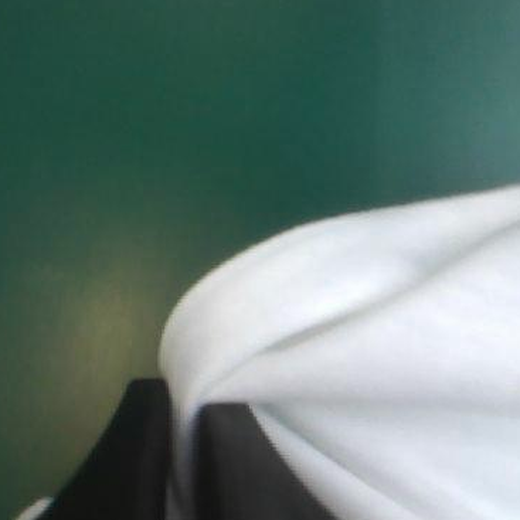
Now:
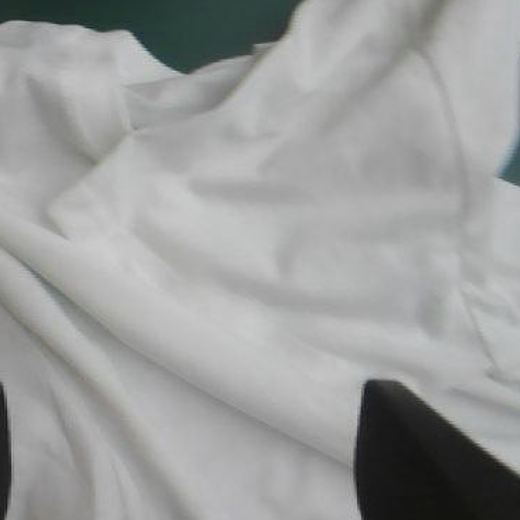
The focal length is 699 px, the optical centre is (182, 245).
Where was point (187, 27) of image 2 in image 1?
out of view
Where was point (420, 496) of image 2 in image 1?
on the gripper
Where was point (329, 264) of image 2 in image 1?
out of view
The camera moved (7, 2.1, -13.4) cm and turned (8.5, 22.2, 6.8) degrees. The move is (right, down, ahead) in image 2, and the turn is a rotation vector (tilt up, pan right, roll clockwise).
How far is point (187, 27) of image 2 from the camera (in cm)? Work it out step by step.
Match in image 1: out of view, so can't triangulate
Depth ≈ 33.0 cm
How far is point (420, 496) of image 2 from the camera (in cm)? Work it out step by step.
Match in image 1: it moves with the camera, so can't triangulate
Depth ≈ 9.3 cm
